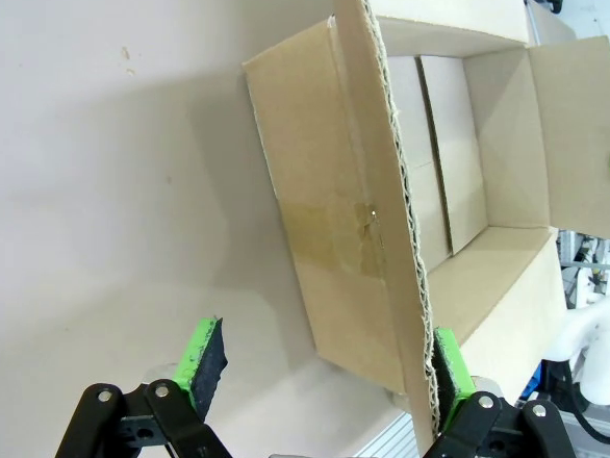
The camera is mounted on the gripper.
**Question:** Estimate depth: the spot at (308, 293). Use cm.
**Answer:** 29.9 cm

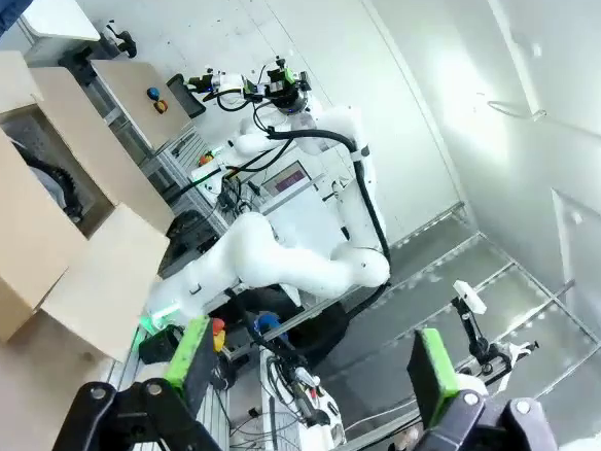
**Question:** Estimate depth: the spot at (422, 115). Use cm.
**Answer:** 328.3 cm

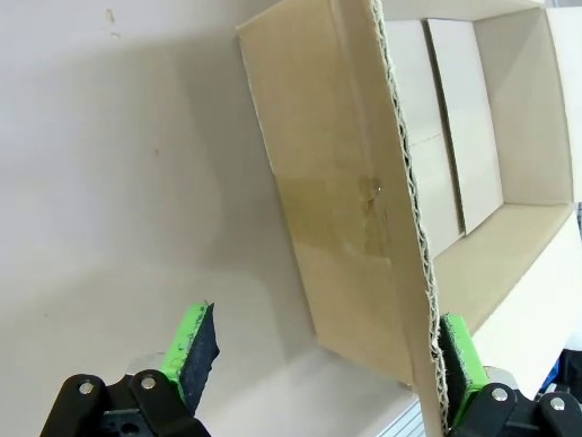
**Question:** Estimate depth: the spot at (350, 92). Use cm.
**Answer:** 19.3 cm

